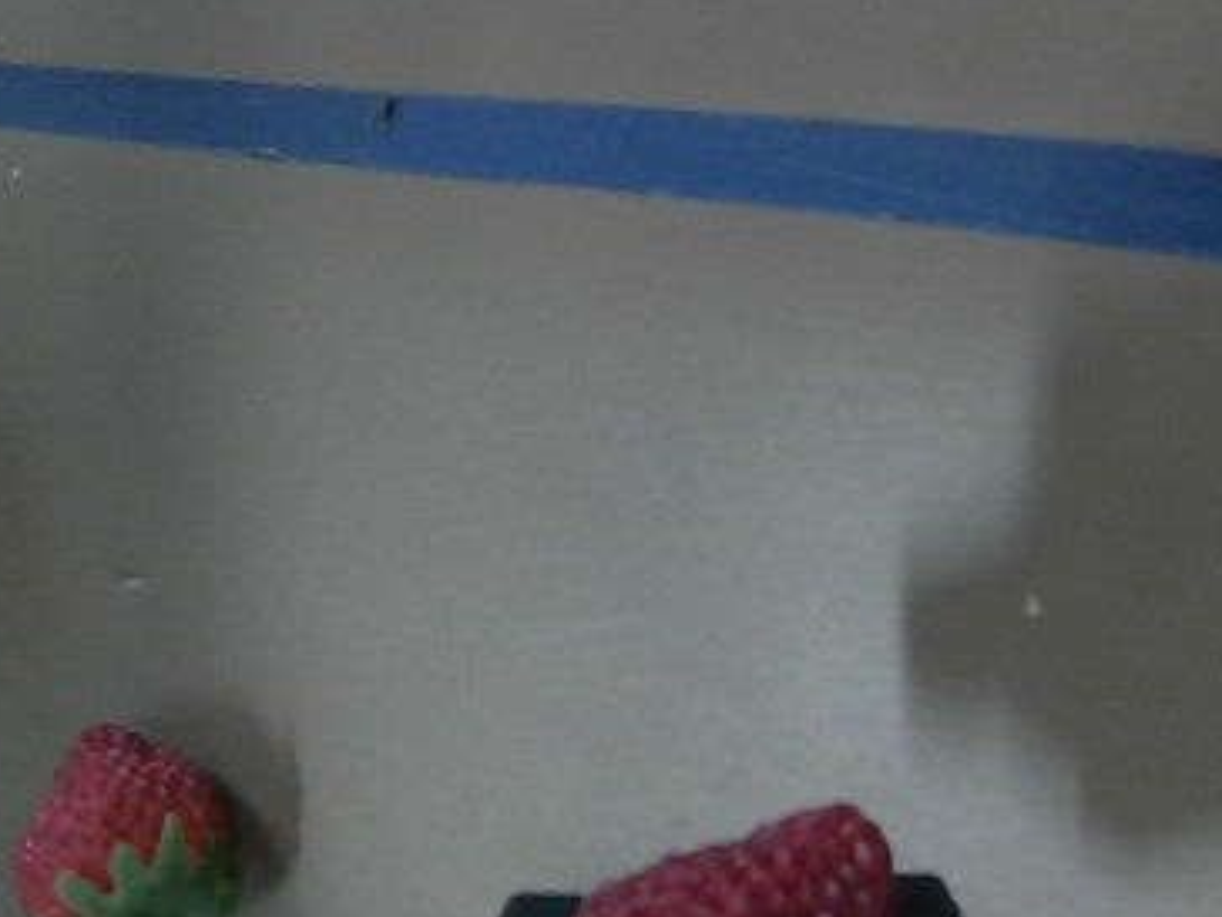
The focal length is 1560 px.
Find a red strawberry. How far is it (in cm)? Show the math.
Location: (125, 875)
Edges: (34, 811), (230, 909)
Size in pixels = √((230 - 34)² + (909 - 811)²) = 219 px
Actual size ≈ 3.2 cm
Depth = focal length · actual size / size in pixels = 1560 · 3.2 / 219 = 22.8 cm
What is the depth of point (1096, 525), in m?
0.160
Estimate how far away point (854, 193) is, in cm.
16.7
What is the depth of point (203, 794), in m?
0.234
